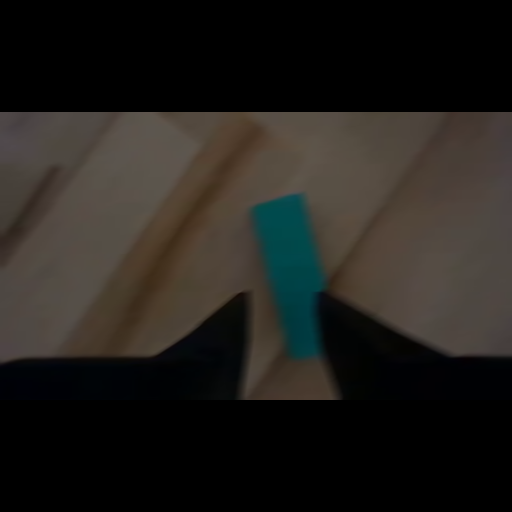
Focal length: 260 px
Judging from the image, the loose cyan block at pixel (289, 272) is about 8 cm long.
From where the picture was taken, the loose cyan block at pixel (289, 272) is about 12 cm away.
